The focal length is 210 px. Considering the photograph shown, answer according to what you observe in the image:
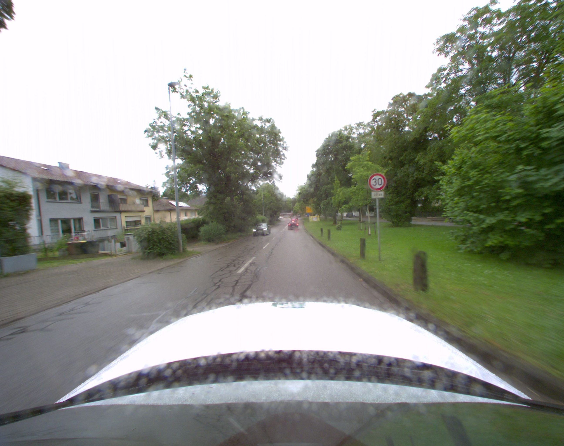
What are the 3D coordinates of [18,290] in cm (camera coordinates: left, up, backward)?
(698, -178, -551)

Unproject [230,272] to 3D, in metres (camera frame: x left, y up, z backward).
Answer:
(1.72, -1.54, -6.55)

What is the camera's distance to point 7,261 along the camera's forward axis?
705 cm

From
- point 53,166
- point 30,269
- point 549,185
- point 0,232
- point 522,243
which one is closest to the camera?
point 549,185

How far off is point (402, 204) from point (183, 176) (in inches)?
906

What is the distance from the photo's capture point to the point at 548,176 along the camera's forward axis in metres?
5.29

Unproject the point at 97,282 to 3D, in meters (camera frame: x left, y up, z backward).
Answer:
(5.58, -1.78, -6.24)

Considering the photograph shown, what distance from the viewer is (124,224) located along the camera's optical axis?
87.9 ft

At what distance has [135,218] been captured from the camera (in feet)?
95.0

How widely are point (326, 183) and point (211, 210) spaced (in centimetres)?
2954

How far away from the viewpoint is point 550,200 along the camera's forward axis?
223 inches

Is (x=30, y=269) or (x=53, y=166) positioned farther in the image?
(x=53, y=166)

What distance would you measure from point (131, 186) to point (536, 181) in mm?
37983

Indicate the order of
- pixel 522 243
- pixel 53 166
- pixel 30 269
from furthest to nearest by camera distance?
pixel 53 166
pixel 30 269
pixel 522 243

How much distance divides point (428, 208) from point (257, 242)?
2094 centimetres

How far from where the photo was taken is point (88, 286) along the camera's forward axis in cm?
580

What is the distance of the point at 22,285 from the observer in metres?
5.83

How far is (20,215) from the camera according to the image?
294 inches

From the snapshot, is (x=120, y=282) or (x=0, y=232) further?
(x=0, y=232)

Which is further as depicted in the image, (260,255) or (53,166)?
(53,166)

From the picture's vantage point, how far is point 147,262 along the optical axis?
9364 millimetres

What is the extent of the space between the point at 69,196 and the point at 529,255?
31.5 meters

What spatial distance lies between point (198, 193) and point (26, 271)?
18.4 meters
